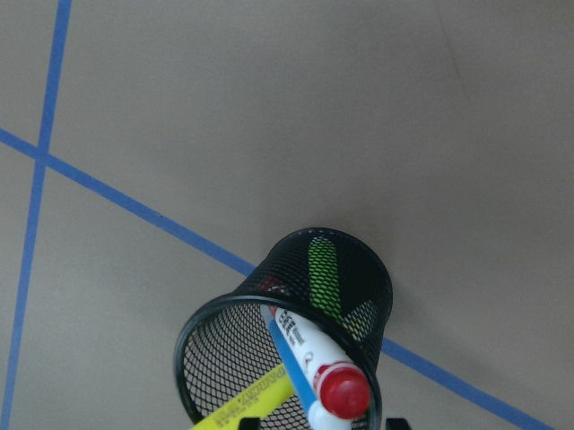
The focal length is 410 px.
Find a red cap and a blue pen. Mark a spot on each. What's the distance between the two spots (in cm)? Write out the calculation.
Red cap: pixel (343, 387), depth ≈ 11.9 cm
Blue pen: pixel (316, 417), depth ≈ 13.4 cm
Gap across the image ≈ 1.7 cm
Depth gap = 13.4 - 11.9 = 1.5 cm
Straight-line distance = √(gap across the image² + depth gap²) = √(1.7² + 1.5²) = 2.3 cm
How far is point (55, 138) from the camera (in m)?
0.291
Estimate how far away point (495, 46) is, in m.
0.193
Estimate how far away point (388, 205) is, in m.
0.229
